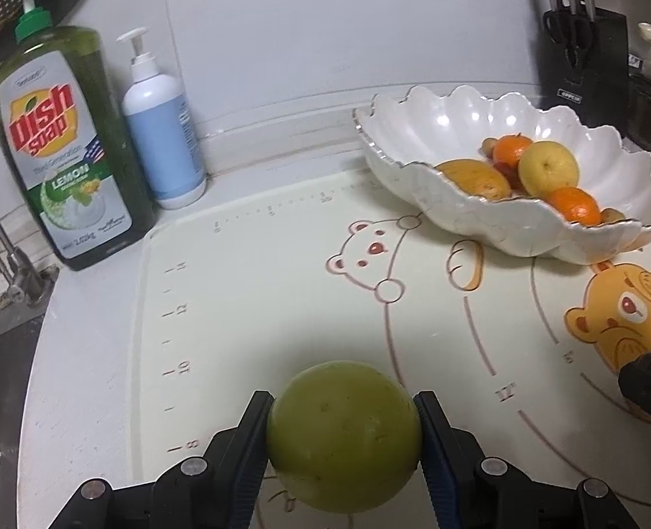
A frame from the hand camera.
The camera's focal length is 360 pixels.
measured depth of the point at 167,246: 11 in
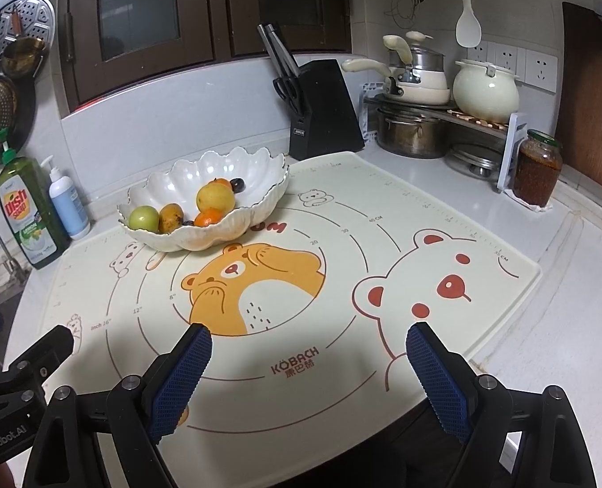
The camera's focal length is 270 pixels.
measured depth of the point at 266,276: 12 in
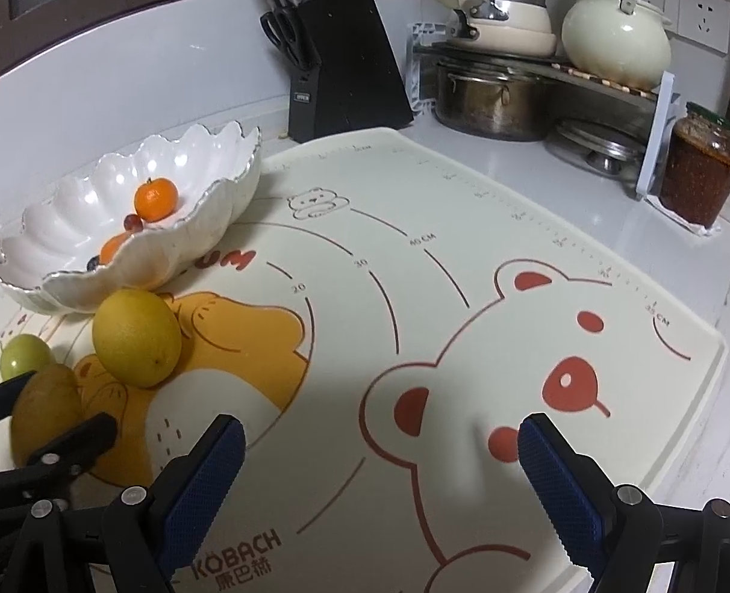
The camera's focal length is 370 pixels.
measured depth of the point at 106,105: 14 in
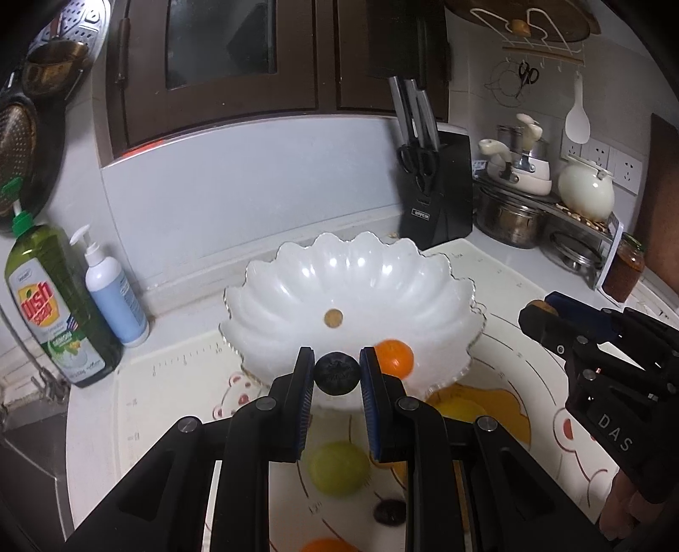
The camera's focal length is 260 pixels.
measured depth of the point at 430,378: 9 in
